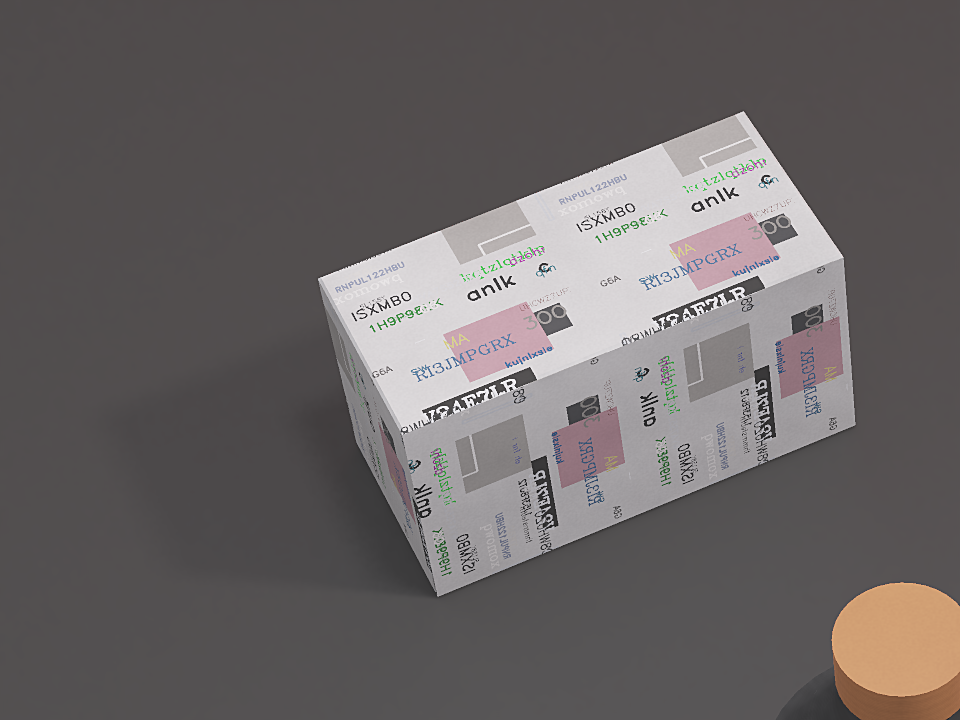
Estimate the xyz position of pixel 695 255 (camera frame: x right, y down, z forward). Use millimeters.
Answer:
(58, -28, 980)

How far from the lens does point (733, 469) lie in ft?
3.346

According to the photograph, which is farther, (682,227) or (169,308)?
(169,308)

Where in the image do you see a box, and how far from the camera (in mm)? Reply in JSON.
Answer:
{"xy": [593, 350], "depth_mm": 963}

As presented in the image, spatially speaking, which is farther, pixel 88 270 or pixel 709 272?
pixel 88 270

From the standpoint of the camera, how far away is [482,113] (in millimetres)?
1127

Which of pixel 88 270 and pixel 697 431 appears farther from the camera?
pixel 88 270

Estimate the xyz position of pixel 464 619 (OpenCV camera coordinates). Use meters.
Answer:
(-0.004, 0.071, 1.002)

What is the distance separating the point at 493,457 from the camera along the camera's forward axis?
38.36 inches

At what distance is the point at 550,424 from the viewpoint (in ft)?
3.196

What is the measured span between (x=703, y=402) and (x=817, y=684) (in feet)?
0.620

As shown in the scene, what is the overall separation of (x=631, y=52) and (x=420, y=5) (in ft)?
0.240

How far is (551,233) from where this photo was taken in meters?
0.992

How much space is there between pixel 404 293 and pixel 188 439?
0.105 meters

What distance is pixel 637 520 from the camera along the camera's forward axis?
101.7 cm

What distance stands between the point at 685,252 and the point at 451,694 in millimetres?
135

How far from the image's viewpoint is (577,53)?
1.139 metres

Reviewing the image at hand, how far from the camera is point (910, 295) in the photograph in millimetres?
1058
